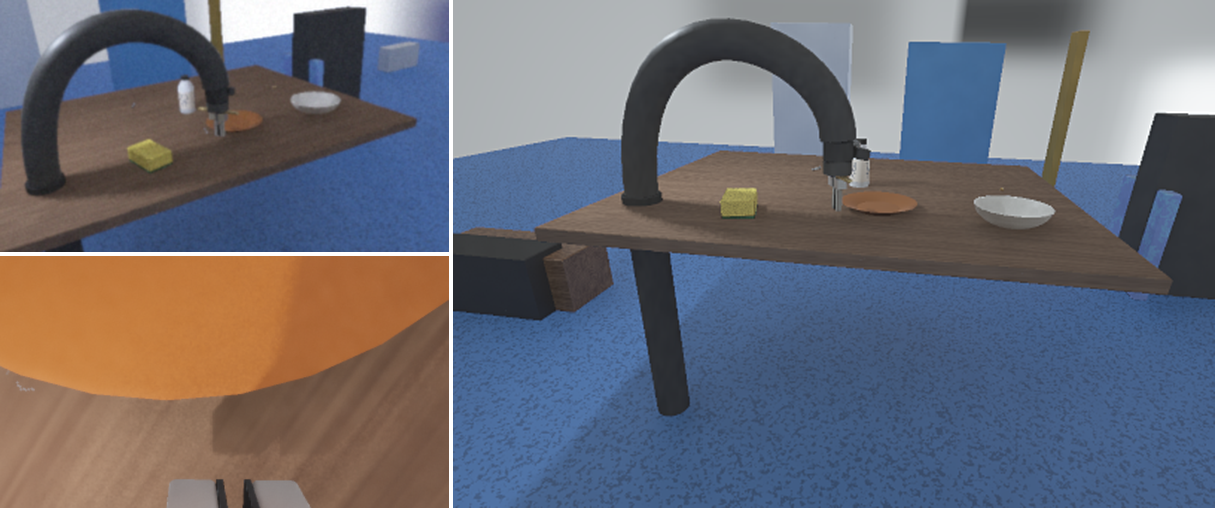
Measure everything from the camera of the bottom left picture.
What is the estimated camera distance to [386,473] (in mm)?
131

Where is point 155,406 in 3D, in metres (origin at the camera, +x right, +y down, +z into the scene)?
(-0.017, 0.006, 0.123)

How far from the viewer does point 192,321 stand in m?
0.107

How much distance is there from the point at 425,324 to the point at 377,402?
0.073ft

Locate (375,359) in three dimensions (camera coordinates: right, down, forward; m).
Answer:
(0.037, -0.005, 0.126)

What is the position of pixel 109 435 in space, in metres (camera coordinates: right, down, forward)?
(-0.029, 0.014, 0.124)

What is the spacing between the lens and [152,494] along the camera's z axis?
0.127 meters

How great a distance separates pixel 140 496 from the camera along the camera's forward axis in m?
0.127

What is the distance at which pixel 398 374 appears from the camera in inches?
5.00

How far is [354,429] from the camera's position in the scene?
129 millimetres

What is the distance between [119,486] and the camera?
0.126 m

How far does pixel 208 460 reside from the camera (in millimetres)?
127

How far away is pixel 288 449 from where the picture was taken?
0.420 ft
